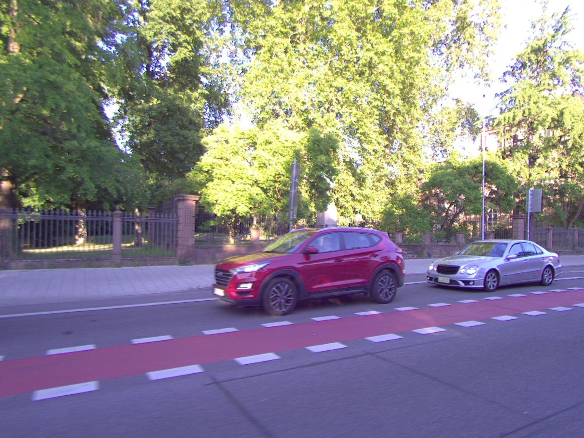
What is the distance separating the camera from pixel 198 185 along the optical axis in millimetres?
18846

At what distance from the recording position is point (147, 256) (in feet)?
48.2

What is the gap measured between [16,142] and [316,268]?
11184 mm

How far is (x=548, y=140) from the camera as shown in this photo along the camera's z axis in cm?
2994

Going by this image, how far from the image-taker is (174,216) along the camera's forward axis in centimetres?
1697

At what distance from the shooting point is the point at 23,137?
41.7 ft

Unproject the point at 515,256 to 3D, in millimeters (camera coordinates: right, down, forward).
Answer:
(6571, 1055, 11209)

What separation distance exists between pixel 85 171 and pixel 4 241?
4.83m

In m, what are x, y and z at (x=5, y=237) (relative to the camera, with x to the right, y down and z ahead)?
(-11.33, 0.69, 15.04)

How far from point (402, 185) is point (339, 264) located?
3690 cm

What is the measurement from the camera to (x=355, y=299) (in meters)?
8.66

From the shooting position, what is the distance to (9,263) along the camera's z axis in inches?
497

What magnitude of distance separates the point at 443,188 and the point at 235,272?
20.3 meters

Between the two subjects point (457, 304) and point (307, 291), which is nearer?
point (307, 291)

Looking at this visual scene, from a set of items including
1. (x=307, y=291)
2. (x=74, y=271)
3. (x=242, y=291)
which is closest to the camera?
(x=242, y=291)

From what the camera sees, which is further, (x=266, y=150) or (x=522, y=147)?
(x=522, y=147)

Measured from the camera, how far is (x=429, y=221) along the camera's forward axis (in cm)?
2660

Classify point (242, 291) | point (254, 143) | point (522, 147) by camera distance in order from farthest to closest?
1. point (522, 147)
2. point (254, 143)
3. point (242, 291)

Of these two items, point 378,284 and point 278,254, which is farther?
point 378,284

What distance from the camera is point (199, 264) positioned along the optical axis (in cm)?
1468

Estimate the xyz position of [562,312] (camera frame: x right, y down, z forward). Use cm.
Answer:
(519, 173, 729)

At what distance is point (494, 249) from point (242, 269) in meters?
9.85

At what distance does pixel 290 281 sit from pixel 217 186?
9247 millimetres
